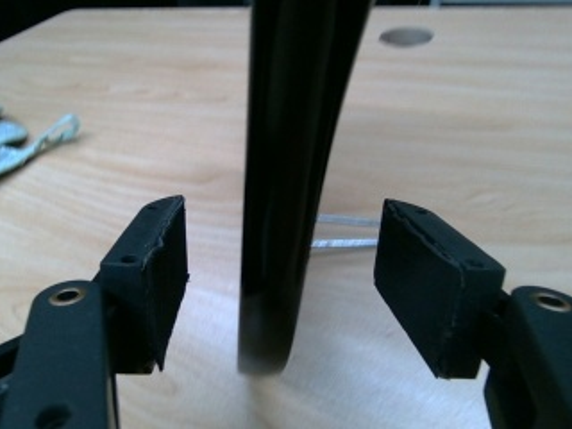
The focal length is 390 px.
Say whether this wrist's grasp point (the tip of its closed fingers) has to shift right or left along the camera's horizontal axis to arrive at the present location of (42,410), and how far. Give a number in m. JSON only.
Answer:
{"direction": "left", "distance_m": 0.028}

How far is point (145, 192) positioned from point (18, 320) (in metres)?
0.103

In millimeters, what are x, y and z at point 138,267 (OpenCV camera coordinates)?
(-27, 10, 69)

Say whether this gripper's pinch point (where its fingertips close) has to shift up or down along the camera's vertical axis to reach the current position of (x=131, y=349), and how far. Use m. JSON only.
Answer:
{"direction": "down", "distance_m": 0.020}

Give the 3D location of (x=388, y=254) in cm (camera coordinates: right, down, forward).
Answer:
(2.5, 1.0, 10.0)

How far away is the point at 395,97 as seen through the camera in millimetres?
306

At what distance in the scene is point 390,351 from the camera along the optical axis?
0.528 ft

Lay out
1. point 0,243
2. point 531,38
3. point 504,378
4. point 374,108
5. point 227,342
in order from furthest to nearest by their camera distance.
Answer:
point 531,38
point 374,108
point 0,243
point 227,342
point 504,378

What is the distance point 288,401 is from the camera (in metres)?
0.149

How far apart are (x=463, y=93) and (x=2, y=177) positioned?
0.351 meters

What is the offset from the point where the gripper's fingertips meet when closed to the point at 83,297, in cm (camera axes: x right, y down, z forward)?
(-3.4, 0.8, -4.8)

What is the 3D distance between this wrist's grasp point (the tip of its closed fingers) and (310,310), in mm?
75

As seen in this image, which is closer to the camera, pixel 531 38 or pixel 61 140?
pixel 61 140

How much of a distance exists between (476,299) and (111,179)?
245mm

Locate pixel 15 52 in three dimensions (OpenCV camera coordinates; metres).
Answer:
(-0.359, -0.215, 0.480)

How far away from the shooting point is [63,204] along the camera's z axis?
0.803 ft

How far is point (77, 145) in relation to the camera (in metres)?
0.296

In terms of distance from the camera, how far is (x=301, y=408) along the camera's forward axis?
147 millimetres

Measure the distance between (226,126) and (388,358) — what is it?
0.206 m

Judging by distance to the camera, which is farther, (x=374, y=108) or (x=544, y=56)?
(x=544, y=56)

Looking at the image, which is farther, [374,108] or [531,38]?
[531,38]

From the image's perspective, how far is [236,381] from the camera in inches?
6.10

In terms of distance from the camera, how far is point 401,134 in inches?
10.60

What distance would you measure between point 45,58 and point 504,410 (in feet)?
1.830

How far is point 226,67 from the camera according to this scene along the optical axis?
1.241ft

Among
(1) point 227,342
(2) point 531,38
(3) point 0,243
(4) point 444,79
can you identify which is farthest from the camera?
(2) point 531,38
